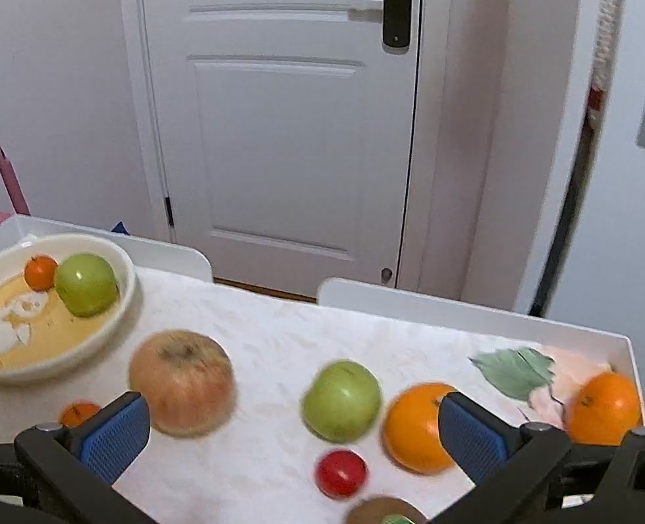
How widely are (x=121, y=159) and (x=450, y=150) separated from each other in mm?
935

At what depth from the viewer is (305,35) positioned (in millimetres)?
1132

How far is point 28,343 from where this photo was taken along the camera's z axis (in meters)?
0.374

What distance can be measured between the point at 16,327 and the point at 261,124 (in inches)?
40.31

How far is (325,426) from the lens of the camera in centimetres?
30.4

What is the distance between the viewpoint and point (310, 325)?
16.23 inches

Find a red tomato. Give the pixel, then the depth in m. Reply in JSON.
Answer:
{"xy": [341, 473], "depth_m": 0.276}

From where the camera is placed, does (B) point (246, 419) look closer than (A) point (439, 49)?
Yes

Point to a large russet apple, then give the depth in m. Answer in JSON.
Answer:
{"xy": [181, 381], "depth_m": 0.287}

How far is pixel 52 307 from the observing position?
1.357ft

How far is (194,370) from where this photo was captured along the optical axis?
0.293 m

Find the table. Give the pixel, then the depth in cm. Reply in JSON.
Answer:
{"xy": [271, 339], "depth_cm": 40.0}

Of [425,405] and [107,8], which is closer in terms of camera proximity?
[425,405]

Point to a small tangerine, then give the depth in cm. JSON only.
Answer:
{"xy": [41, 273], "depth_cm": 42.1}

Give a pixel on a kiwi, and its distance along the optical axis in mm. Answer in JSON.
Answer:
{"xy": [381, 509], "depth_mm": 243}

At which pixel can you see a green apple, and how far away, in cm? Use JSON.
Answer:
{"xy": [86, 285], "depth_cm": 38.5}

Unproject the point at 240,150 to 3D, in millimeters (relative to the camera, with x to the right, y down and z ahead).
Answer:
(-233, -320, 1370)

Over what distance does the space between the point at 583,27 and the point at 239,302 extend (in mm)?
371

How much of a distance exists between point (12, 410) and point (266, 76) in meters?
1.092

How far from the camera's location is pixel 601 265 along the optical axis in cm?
40.5

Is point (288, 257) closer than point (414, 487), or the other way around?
point (414, 487)

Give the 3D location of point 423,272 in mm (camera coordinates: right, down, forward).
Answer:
(296, 29, 1422)

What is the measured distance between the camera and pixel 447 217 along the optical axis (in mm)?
1299
